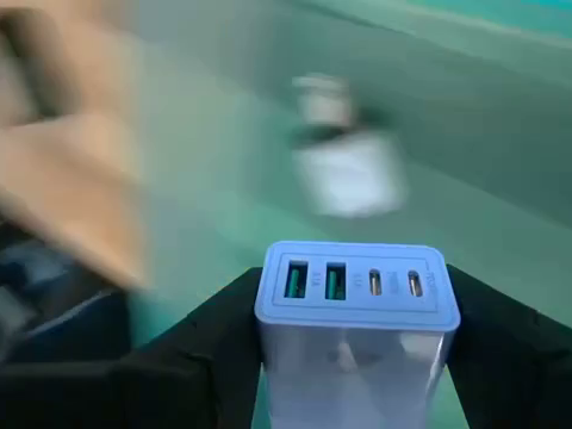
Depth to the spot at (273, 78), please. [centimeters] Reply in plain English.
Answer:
The spot at (273, 78) lies at roughly 17.7 cm from the camera.
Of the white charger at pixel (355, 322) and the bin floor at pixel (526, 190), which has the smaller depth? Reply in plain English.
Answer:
Of the bin floor at pixel (526, 190) and the white charger at pixel (355, 322), the one nearer the lens is the white charger.
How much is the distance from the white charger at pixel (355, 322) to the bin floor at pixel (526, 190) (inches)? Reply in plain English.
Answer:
distance from the white charger at pixel (355, 322) to the bin floor at pixel (526, 190) is roughly 3.9 in
